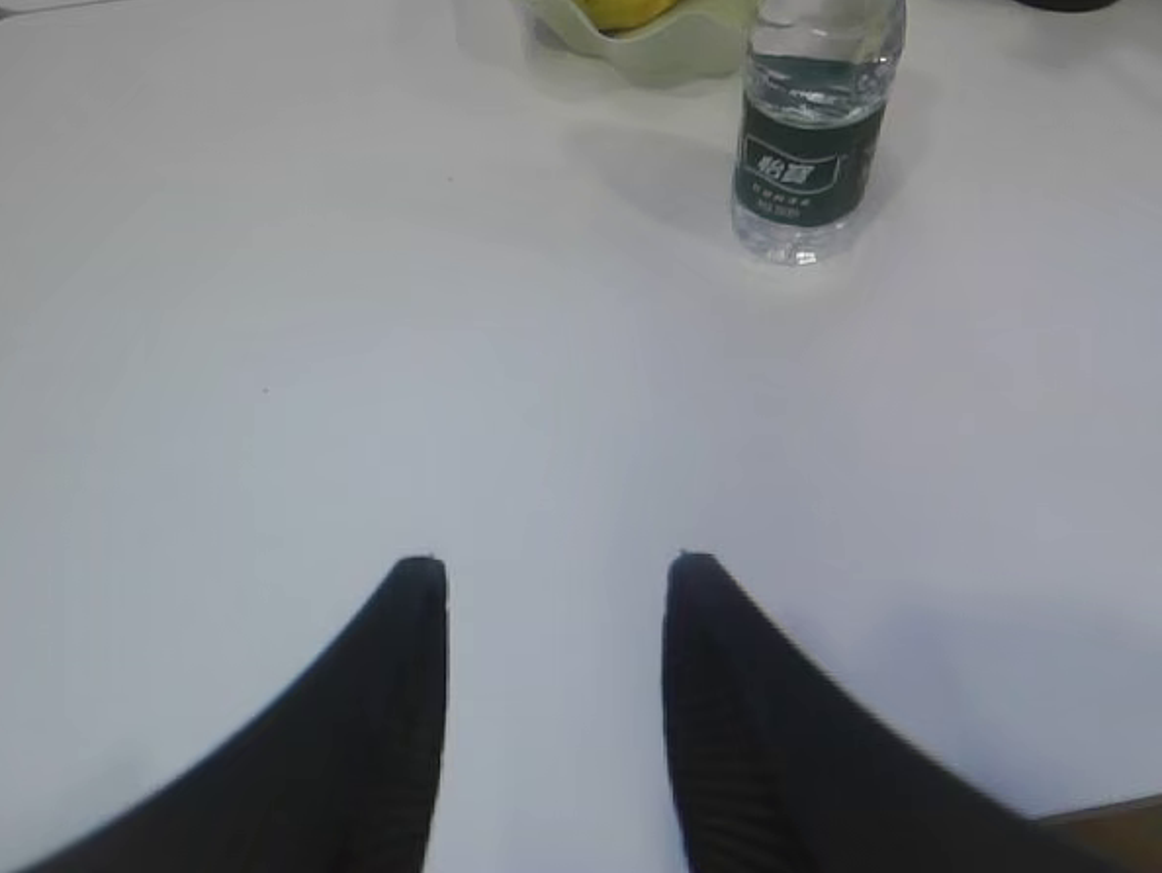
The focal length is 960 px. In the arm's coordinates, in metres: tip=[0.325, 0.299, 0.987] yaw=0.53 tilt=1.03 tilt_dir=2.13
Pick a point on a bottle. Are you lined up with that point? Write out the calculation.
Bottle: pixel (830, 30)
Where the gripper would land if lowered vertically: below the picture
Gap right in the picture ≈ 0.101 m
Gap up in the picture ≈ 0.278 m
Picture right, in the arm's axes = (cos(yaw), sin(yaw)) = (cos(0.53), sin(0.53)) = (0.863, 0.506)
Picture up, in the arm's axes = (-sin(yaw), cos(yaw)) = (-0.506, 0.863)
Move = gap right × picture right + gap up × picture up = 0.101 × (0.863, 0.506) + 0.278 × (-0.506, 0.863) = (-0.054, 0.291) m
New position = tip + move = (0.325, 0.299) + (-0.054, 0.291) = (0.271, 0.590) m
Length of the move = √((-0.054)² + 0.291²) = 0.296 m
Lined up (within 0.02 m)? 0.296 ≥ 0.02, so no
